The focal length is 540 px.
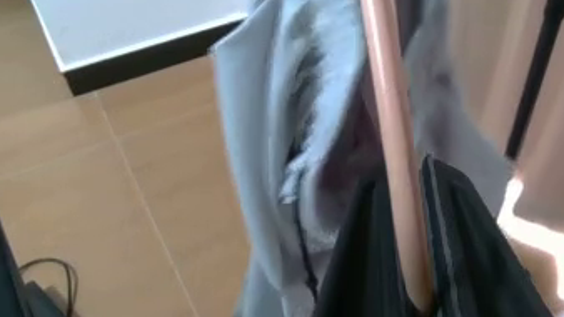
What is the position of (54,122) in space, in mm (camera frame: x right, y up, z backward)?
(-661, 101, -1736)

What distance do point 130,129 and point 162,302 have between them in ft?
1.978

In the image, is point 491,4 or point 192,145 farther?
point 192,145

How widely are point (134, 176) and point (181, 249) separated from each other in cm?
29.8

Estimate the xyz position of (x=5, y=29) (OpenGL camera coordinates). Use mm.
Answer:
(-964, 453, -2132)

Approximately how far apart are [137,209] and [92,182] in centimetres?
17.4

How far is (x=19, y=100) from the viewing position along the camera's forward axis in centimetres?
183.8

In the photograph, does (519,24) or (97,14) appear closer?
(519,24)

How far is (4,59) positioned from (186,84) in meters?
0.679

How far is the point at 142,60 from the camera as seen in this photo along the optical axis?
6.003 ft

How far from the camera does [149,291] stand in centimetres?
127.8

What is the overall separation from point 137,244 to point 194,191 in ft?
0.639

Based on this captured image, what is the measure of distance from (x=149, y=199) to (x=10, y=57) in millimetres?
889

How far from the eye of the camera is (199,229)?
1.373 m

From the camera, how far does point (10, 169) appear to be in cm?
163.0

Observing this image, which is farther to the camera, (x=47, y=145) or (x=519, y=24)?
(x=47, y=145)

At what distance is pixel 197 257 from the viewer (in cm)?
131.9

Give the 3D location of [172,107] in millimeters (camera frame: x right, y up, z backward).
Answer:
(-315, 148, -1699)

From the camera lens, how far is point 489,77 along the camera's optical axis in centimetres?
111.0

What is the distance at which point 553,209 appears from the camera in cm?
109.9

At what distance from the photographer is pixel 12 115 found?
1791 millimetres
